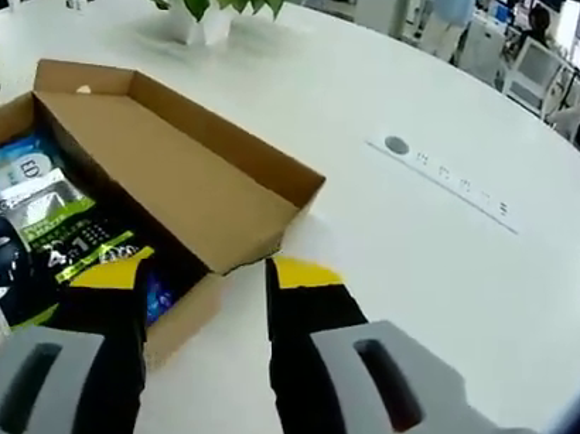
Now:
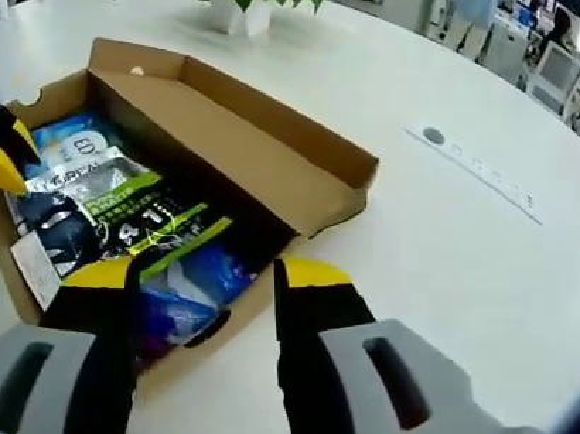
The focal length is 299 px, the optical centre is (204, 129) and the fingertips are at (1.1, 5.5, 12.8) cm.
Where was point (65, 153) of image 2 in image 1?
[12, 176]
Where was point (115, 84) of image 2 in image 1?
[55, 108]
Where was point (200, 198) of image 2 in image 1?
[126, 226]
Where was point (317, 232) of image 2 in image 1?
[233, 268]
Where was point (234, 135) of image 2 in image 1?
[172, 156]
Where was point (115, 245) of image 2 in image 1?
[45, 272]
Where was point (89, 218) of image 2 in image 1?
[25, 244]
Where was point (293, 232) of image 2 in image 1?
[206, 268]
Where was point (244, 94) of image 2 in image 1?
[188, 110]
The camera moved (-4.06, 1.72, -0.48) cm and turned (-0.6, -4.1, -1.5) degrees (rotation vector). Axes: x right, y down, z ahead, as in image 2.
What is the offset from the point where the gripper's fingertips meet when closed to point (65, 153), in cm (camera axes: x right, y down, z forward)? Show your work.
In image 1: (12, 176)
Lens distortion: too large to triangulate
Estimated depth ≈ 28.7 cm
Right of the camera ≈ -14.5 cm
Down from the camera ≈ 2.5 cm
Offset = (right, down, depth) − fingertips = (-14.5, 2.5, 28.7) − (1.1, 5.5, 12.8) = (-15.6, -3.0, 15.9) cm
Would the fingertips close on that exact spot? no
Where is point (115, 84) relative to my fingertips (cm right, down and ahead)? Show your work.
In image 1: (55, 108)
Lens distortion: too large to triangulate
Estimated depth ≈ 30.3 cm
Right of the camera ≈ -9.4 cm
Down from the camera ≈ -4.8 cm
Offset = (right, down, depth) − fingertips = (-9.4, -4.8, 30.3) − (1.1, 5.5, 12.8) = (-10.5, -10.3, 17.5) cm
Would the fingertips close on that exact spot? no
